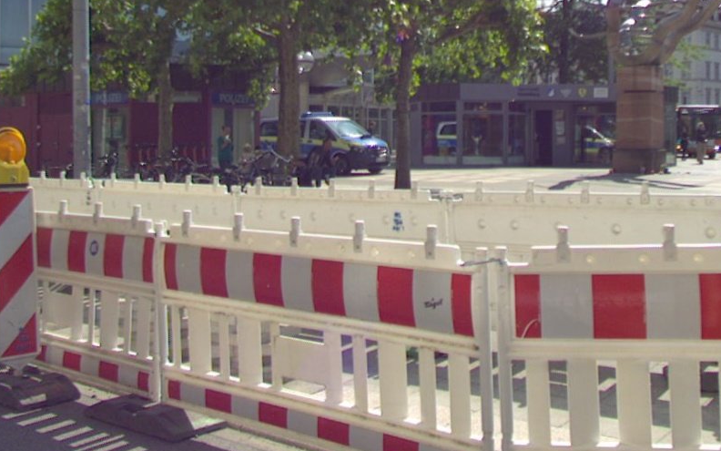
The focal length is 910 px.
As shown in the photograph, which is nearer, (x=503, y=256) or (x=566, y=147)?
(x=503, y=256)

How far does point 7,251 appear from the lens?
5678mm

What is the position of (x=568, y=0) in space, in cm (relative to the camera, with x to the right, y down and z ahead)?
(1172, -1226, 5024)

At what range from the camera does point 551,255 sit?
247 inches

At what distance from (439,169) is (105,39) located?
17.4 meters

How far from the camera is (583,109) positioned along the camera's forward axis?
3629 centimetres

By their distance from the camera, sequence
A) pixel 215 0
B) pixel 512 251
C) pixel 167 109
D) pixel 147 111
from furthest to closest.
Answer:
pixel 147 111 > pixel 167 109 > pixel 215 0 > pixel 512 251

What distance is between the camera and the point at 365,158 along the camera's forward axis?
28687mm

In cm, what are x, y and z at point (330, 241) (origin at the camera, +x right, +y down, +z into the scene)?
(-24, 12, 739)

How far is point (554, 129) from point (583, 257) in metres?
31.2

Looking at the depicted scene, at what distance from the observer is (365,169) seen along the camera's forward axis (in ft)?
93.9

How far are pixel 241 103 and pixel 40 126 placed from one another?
6.33 meters

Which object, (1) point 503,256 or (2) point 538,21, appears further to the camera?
(2) point 538,21

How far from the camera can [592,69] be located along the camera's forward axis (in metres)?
49.6

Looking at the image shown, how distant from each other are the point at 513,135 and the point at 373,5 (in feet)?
60.2

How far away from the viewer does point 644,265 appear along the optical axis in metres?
5.88

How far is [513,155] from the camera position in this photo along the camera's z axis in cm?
3584

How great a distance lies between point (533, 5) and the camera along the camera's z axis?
21.8 metres

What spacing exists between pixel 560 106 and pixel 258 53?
14.9 m

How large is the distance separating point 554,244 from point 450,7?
594 inches

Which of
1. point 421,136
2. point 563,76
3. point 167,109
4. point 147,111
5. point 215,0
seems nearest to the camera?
point 215,0

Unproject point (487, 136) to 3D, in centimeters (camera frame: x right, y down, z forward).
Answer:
(542, -370, 3846)

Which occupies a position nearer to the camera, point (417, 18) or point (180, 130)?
point (417, 18)
